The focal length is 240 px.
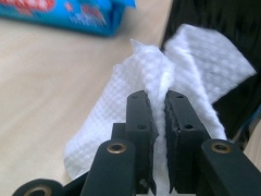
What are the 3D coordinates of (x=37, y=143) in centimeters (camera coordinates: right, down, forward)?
(-6.4, 3.1, 16.4)

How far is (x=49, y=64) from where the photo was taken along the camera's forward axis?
0.213 m

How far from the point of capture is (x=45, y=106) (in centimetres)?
18.4

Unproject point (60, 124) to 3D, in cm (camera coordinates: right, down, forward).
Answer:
(-5.2, 2.0, 17.7)

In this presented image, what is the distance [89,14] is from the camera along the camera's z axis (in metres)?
0.237

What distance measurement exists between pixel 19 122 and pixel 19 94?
0.027 metres

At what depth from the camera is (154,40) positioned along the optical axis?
274 mm

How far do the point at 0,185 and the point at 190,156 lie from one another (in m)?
0.124

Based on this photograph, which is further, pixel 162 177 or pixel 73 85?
pixel 73 85

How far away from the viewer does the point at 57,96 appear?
0.193 meters

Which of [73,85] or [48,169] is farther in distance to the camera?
[73,85]

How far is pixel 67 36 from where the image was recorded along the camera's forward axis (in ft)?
0.802

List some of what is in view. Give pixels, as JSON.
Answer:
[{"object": "wipe", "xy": [146, 82]}]

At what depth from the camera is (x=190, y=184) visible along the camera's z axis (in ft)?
0.248

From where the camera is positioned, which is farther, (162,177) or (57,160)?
(57,160)

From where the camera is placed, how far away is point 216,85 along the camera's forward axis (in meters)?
0.108

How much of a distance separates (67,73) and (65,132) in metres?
0.061

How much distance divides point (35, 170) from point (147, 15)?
0.235 meters
